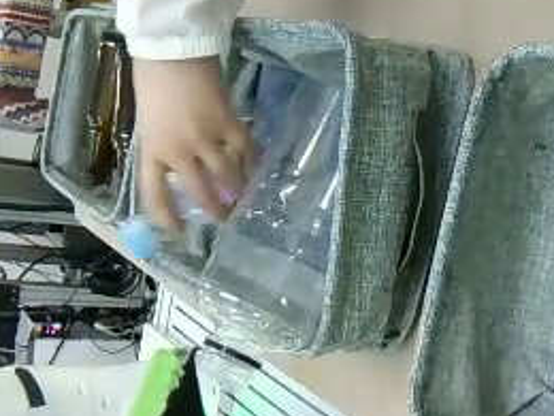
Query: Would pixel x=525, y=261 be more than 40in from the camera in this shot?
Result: No
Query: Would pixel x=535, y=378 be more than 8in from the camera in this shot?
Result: Yes
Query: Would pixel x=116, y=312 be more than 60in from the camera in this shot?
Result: Yes
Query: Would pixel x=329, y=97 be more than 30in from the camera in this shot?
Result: No
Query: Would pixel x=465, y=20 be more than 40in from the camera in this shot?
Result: No
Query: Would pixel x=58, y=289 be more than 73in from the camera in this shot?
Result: Yes
